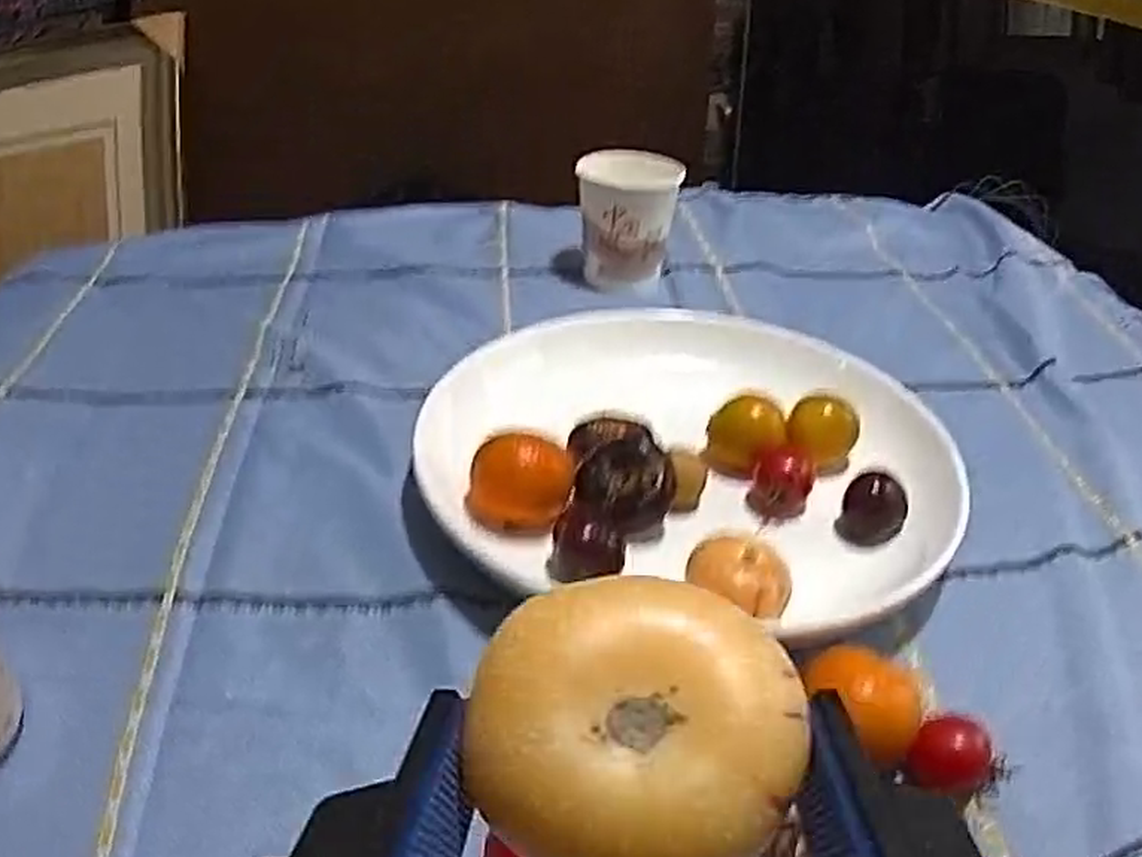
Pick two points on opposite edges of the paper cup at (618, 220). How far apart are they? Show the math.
True size ≈ 6.2 cm
Edges: (580, 220), (673, 220)
Size in pixels = 673 − 580 = 93 px
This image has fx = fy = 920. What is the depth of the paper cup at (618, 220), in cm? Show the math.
Distance from the camera = focal length × true size / size in pixels = 920 × 6.2 / 93 = 61.3 cm
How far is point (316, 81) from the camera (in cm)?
122.7
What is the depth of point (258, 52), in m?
1.187
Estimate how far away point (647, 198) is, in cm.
57.9
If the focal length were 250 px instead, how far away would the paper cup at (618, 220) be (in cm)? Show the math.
Distance from the camera = focal length × true size / size in pixels = 250 × 6.2 / 93 = 16.7 cm
